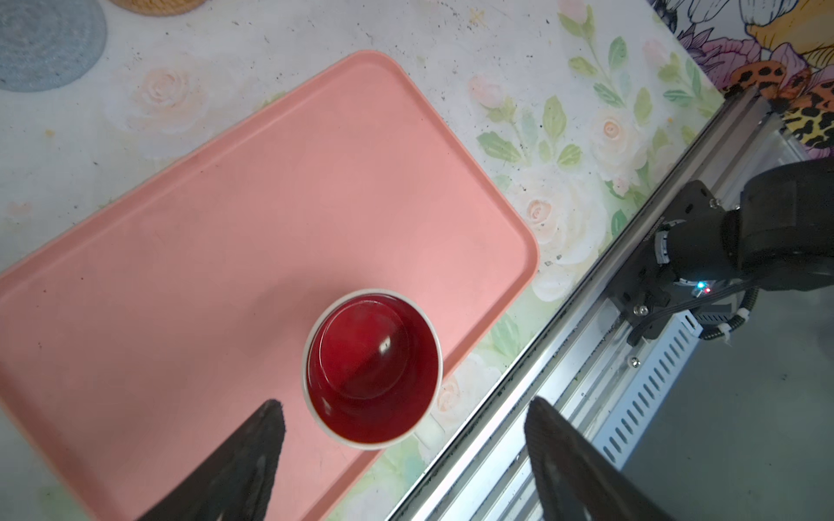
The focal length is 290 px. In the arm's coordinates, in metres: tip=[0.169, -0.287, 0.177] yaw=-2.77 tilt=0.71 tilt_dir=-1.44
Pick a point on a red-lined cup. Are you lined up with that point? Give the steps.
Red-lined cup: at (372, 371)
Going straight down, the gripper lands at: (366, 360)
Gap right in the picture ~ 0.004 m
Gap up in the picture ~ -0.008 m
Picture right, in the arm's axes = (cos(yaw), sin(yaw)) = (cos(-2.77), sin(-2.77)) = (-0.932, -0.363)
Picture up, in the arm's axes = (-sin(yaw), cos(yaw)) = (0.363, -0.932)
Move = gap right * picture right + gap up * picture up = 0.004 * (-0.932, -0.363) + (-0.008) * (0.363, -0.932) = (-0.007, 0.006) m
Target = tip + move = (0.169, -0.287) + (-0.007, 0.006) = (0.162, -0.281) m
Distance to move = sqrt((-0.007)**2 + 0.006**2) = 0.009 m
Lined up (within 0.02 m)? 0.009 < 0.02, so yes
